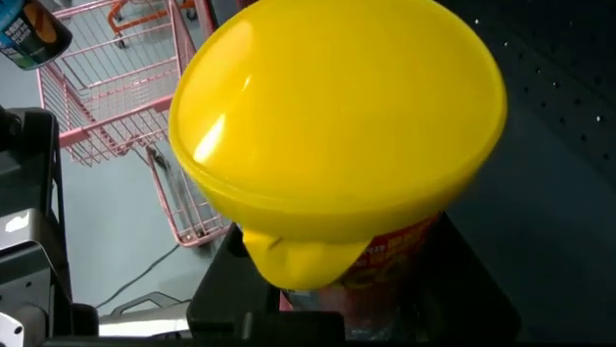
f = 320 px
Question: How far away does the spot at 191,280 sit from the point where this was shot? I need it in metres. Answer in JSON.
Answer: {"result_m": 1.280}

Question: depth of the spot at 511,226
I need it in metres. Answer in JSON.
Answer: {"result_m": 0.284}

Question: Need the farther of the spot at 575,302 and the spot at 97,279 from the camera. Answer in JSON.
Answer: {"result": "spot at 97,279"}

Question: Depth reading at the spot at 118,58? I need it in metres. Answer in JSON.
Answer: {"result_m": 2.239}

Question: Taking depth into account, what's the distance between the spot at 97,279 and the spot at 191,280? I need it in metres. Answer in JSON.
Answer: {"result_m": 0.468}

Question: The spot at 46,210 is how far from the camera? I need it in metres. Answer in JSON.
Answer: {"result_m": 0.449}

Question: In this photo, does the spot at 63,289 lie less than 0.9 m from the point the shot was taken from? Answer in JSON.
Answer: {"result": true}

